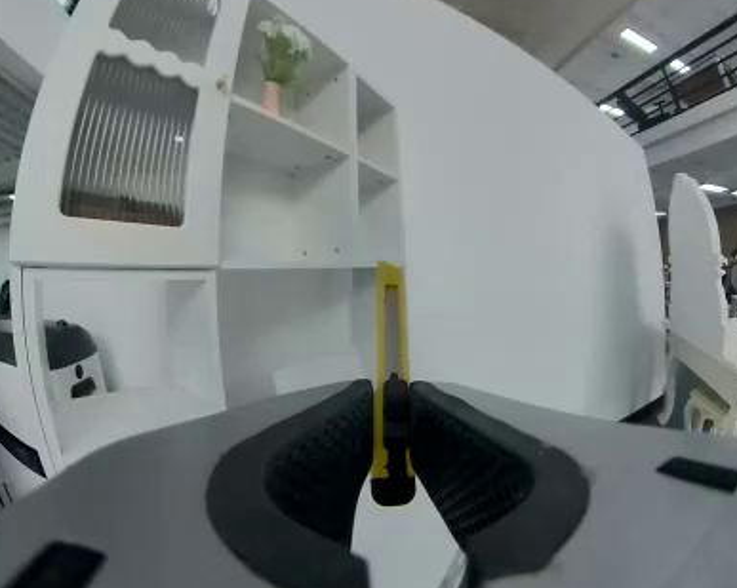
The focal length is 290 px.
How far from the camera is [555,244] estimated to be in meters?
1.351

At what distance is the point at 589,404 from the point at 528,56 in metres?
2.259

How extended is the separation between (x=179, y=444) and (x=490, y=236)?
4.607 ft

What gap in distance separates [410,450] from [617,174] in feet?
7.578

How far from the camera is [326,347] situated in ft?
3.843

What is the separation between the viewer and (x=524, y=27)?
3.174 metres

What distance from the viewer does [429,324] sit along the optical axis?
1.268 metres

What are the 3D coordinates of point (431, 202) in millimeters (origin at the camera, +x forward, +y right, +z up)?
(1225, 283, 409)

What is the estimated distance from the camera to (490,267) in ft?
4.250

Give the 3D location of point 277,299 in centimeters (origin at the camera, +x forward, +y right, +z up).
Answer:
(112.6, -36.1, -2.8)

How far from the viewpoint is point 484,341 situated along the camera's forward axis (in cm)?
131.0

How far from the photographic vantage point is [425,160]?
1207 millimetres

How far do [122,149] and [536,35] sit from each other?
6020 mm

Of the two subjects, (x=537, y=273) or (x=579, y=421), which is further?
(x=537, y=273)

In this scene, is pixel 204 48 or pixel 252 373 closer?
pixel 204 48

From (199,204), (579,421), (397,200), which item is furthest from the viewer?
(397,200)

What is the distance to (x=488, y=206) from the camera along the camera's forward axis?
4.170 ft
